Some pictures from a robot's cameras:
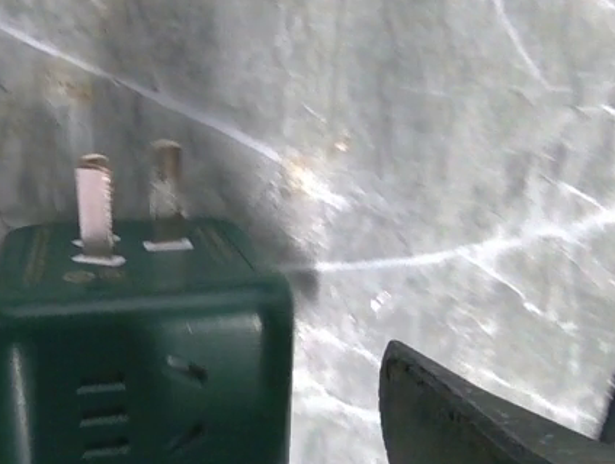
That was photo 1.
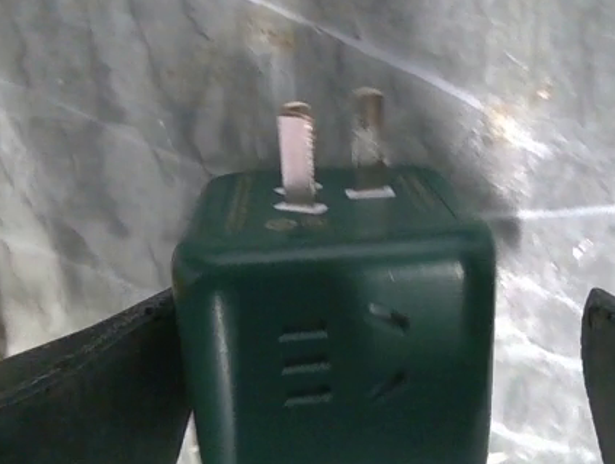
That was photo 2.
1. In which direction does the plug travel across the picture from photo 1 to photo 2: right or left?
right
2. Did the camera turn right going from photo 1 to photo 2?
no
